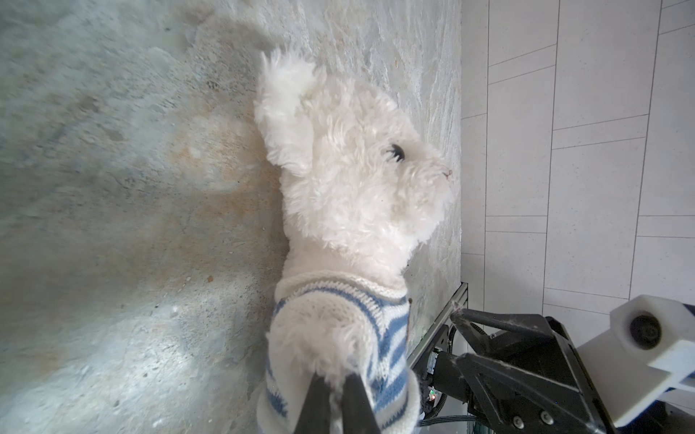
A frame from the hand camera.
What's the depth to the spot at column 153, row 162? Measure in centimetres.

Approx. 12.4 centimetres.

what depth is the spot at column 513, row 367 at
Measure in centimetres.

Approx. 17.5 centimetres.

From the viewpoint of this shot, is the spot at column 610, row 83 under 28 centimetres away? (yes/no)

No.

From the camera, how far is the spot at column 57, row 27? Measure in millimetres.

Approx. 99 millimetres.

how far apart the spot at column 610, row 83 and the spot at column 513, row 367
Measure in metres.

Approx. 0.616 metres.

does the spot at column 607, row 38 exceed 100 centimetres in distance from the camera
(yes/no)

No.

